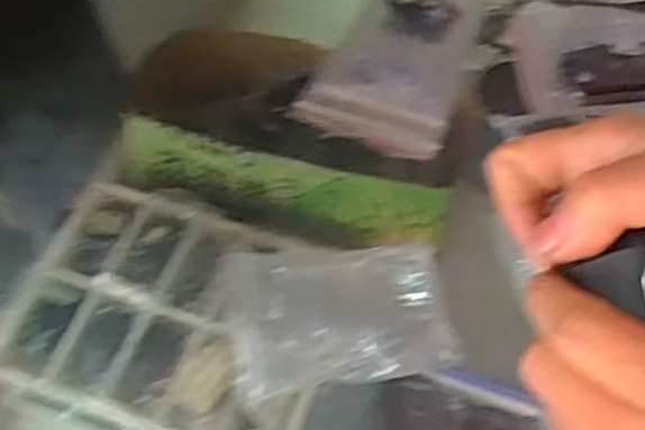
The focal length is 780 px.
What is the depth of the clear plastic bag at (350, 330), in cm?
34.0
